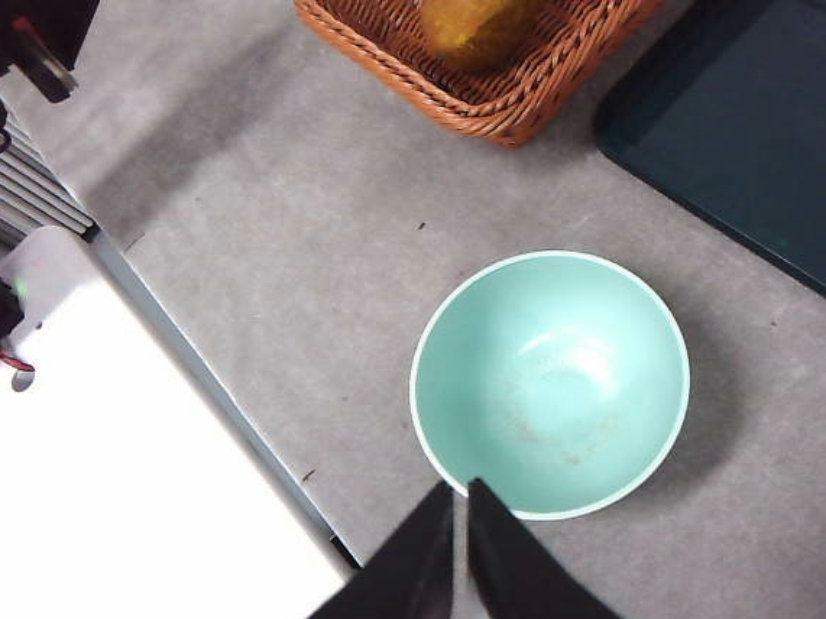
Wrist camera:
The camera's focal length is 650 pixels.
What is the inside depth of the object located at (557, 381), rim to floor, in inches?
2 inches

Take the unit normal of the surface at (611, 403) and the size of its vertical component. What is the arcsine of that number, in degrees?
67°

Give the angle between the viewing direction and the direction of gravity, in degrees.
31°

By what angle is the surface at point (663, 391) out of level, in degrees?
60°

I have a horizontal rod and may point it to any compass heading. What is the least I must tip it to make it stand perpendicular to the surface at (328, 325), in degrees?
90°

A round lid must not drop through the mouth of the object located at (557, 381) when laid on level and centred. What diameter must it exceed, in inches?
4 inches

